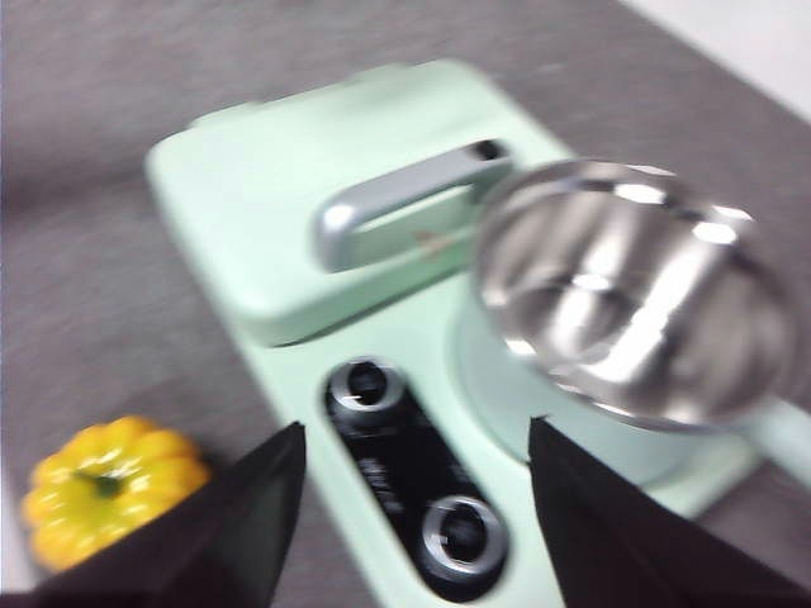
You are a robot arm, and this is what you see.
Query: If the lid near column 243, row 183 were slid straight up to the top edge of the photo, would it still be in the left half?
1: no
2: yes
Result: 2: yes
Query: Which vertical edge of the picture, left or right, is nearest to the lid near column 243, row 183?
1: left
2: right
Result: 1: left
